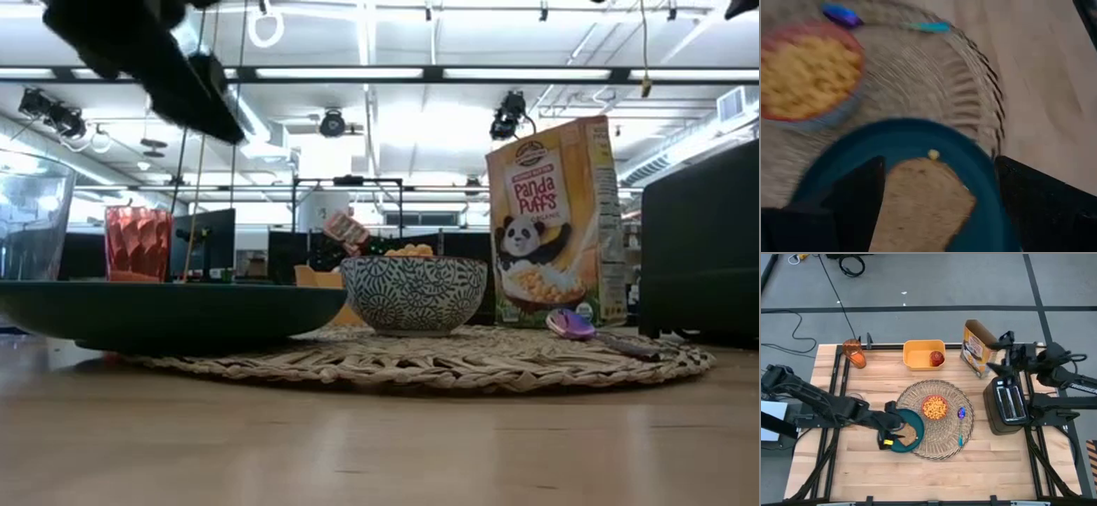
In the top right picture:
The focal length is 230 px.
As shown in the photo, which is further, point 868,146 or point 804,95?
point 868,146

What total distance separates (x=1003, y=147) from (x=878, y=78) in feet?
0.567

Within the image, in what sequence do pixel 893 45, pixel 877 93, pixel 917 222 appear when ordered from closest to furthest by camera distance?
1. pixel 917 222
2. pixel 877 93
3. pixel 893 45

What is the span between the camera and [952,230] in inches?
7.92

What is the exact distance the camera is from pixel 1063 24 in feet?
1.166

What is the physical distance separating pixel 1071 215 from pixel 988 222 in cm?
15.6

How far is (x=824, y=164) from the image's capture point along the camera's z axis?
0.689ft

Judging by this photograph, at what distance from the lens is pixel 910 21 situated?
0.330 metres

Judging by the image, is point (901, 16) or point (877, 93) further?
point (901, 16)

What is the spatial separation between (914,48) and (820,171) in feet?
0.646

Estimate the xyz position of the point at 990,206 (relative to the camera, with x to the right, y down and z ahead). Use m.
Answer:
(0.056, 0.073, 0.208)

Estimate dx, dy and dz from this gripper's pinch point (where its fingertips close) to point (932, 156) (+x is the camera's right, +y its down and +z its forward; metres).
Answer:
(-0.004, 0.011, 0.120)

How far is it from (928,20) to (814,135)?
225 mm

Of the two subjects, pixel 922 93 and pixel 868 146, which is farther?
pixel 922 93

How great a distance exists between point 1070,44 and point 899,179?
31.6cm

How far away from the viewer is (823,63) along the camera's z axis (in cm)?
21.4

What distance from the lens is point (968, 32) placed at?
0.334m

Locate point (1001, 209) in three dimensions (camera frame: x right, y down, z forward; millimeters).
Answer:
(65, 74, 202)

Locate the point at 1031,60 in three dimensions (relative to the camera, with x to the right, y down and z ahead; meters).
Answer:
(0.143, -0.091, 0.319)

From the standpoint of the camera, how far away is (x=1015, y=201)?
88 millimetres

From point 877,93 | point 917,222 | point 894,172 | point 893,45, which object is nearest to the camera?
point 917,222

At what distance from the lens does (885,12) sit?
336 mm

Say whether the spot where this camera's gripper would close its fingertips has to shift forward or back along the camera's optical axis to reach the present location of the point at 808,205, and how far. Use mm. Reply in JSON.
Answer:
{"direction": "back", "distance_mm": 50}

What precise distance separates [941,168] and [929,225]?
0.178ft

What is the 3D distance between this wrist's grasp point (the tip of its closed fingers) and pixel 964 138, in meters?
0.118

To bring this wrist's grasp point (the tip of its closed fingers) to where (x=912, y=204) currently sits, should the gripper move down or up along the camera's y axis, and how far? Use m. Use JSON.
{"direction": "down", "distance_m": 0.053}

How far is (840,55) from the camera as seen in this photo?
22.3 centimetres
